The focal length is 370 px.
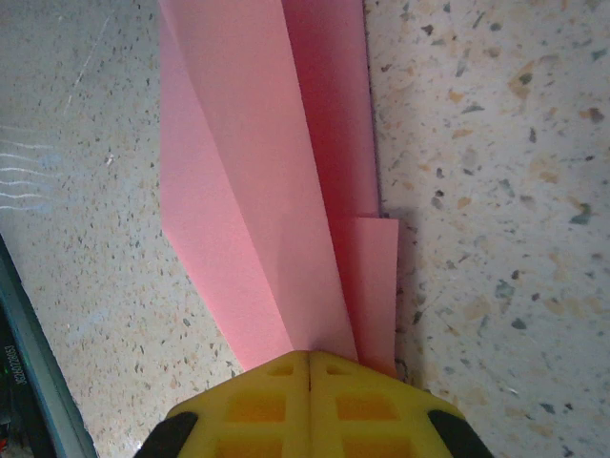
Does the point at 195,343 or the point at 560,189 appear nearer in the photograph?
the point at 560,189

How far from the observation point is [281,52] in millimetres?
97

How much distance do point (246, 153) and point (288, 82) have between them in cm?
2.4

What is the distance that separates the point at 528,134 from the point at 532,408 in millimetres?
49

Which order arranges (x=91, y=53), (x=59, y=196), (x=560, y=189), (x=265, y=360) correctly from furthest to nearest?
(x=59, y=196)
(x=91, y=53)
(x=265, y=360)
(x=560, y=189)

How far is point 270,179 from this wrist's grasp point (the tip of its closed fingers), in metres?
0.05

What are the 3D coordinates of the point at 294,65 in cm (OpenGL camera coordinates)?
(-0.3, 4.3, -9.5)

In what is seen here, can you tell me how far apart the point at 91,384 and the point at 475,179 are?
21.3cm

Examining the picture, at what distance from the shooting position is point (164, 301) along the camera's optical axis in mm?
147

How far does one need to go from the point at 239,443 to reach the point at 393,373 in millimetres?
37

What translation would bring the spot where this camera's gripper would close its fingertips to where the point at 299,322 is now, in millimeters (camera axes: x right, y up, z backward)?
(-3, 11, -4)

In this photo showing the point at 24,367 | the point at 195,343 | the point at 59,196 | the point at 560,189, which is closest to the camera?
the point at 560,189

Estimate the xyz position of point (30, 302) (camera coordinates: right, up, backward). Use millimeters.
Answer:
(-217, -55, -290)

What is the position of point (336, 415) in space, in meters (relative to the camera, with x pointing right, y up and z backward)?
(0.005, -0.031, -0.063)

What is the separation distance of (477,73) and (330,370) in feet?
0.22

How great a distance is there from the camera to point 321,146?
9.0 cm

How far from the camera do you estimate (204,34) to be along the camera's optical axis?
0.12 metres

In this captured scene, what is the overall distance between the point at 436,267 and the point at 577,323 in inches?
0.99

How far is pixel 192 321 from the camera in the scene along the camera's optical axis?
13.4 centimetres

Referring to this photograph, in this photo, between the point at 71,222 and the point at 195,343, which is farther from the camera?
the point at 71,222

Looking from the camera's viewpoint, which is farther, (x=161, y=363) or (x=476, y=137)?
(x=161, y=363)

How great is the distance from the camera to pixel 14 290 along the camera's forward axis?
30.8cm

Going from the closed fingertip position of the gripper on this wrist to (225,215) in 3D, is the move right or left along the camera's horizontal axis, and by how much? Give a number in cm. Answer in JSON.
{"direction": "left", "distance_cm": 2.7}

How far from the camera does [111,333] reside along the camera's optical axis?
0.18 m

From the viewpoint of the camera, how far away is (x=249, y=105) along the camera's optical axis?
0.352 ft

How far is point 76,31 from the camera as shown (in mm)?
209

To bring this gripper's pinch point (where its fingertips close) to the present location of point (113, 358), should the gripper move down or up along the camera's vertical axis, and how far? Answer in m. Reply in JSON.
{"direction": "down", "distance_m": 0.026}
